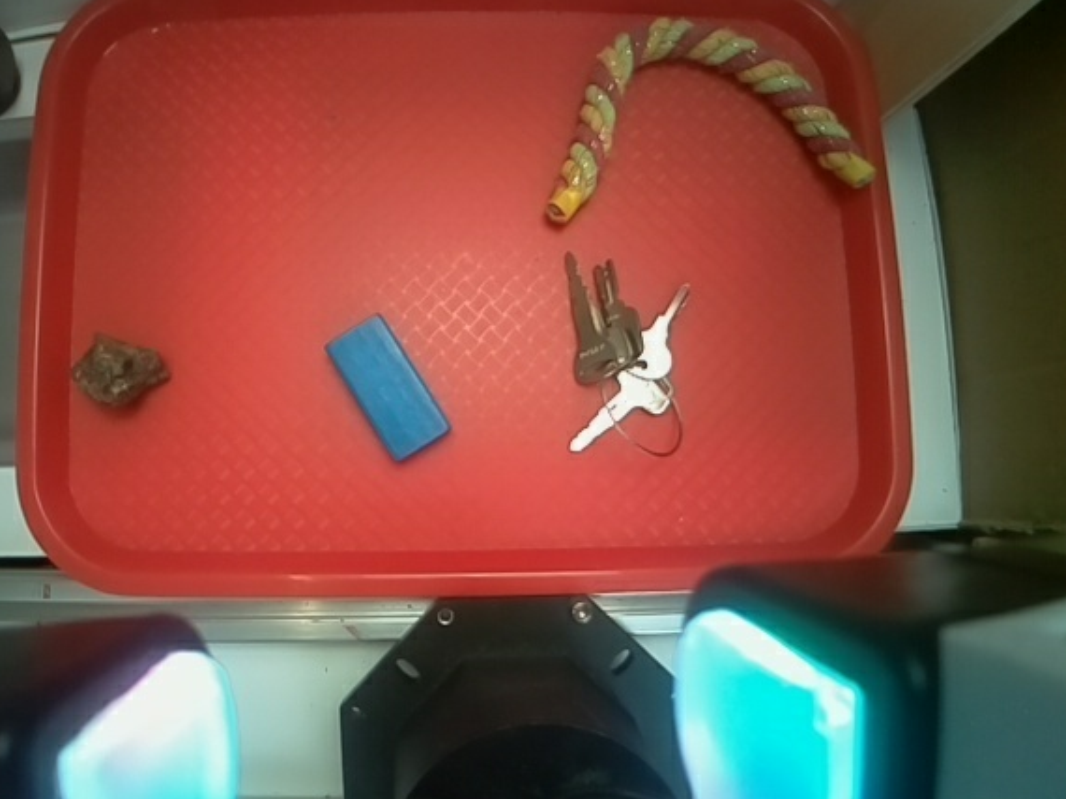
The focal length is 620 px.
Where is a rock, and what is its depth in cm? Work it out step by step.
Position in the image: (122, 371)
Edge pixels: (76, 362), (157, 386)
Size in pixels = √((157 − 76)² + (386 − 362)²) = 84 px
Actual size ≈ 3.5 cm
Depth = focal length × actual size / size in pixels = 620 × 3.5 / 84 = 25.8 cm
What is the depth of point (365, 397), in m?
0.27
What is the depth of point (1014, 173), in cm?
25.4
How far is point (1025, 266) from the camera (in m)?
0.25
